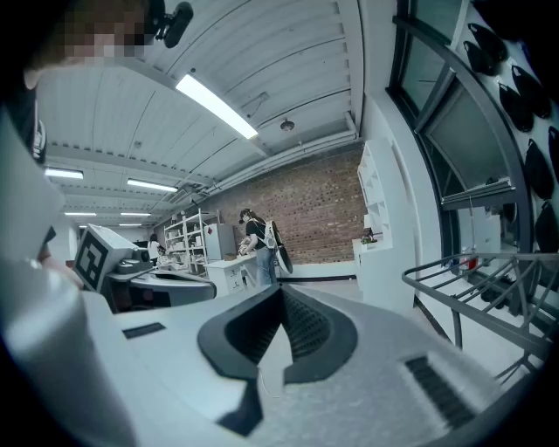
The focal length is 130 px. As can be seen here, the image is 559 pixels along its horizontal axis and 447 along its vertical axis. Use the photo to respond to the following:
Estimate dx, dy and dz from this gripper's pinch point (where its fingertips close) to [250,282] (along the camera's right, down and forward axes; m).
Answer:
(-0.654, 1.271, 2.486)

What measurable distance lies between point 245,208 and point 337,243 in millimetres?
2276

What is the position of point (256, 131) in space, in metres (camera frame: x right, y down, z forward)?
(-0.355, -1.244, 1.639)

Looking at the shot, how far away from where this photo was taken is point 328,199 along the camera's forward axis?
241.2 centimetres

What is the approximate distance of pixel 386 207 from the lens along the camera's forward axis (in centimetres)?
111.2

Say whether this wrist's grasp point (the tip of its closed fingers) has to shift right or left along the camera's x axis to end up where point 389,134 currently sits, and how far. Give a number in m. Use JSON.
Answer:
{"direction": "right", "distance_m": 1.222}

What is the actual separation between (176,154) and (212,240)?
2.039 metres

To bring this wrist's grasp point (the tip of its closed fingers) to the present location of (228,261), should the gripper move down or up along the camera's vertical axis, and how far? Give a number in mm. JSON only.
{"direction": "down", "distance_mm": 670}

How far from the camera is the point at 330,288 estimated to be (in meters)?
2.027

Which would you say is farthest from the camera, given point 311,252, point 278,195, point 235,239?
point 235,239

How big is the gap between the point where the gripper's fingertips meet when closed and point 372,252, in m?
1.432

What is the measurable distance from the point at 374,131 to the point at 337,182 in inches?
42.77

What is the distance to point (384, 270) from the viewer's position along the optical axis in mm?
1099

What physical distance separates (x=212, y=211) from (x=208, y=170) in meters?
1.327

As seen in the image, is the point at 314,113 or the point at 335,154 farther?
the point at 335,154

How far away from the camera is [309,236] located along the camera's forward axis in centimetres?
257.3

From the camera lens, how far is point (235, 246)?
10.880 feet

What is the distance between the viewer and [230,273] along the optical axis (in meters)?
1.832

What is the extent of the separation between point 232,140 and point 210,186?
67.59 inches

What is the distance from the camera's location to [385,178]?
1108 millimetres

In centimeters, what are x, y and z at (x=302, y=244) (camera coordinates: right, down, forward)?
(42.7, 51.1, 262.9)

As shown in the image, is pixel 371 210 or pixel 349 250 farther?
pixel 349 250

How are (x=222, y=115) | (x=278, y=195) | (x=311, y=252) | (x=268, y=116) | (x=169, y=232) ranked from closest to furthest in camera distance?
(x=222, y=115) < (x=268, y=116) < (x=311, y=252) < (x=278, y=195) < (x=169, y=232)

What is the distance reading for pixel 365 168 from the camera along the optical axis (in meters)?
1.722

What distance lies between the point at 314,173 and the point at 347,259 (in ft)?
5.881

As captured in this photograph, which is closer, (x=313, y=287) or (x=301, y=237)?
(x=313, y=287)

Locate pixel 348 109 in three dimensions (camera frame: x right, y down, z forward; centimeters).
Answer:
(114.4, -187.6, 171.2)
